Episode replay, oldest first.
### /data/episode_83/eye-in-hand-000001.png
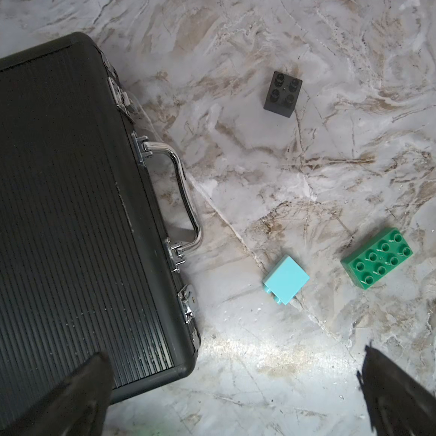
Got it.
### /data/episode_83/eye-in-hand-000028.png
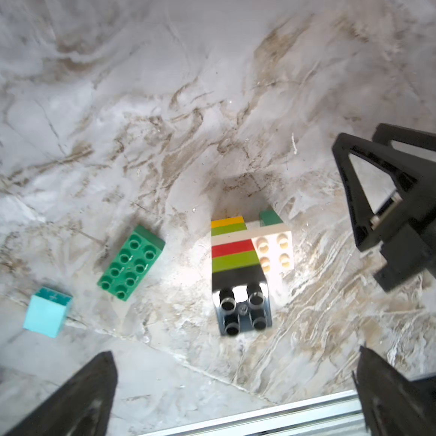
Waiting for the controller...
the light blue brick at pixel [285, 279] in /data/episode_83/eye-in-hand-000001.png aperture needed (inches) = 1.5
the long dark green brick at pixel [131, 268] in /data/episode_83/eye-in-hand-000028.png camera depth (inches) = 9.3
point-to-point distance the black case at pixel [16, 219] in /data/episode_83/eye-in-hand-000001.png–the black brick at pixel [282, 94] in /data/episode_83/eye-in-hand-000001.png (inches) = 10.7
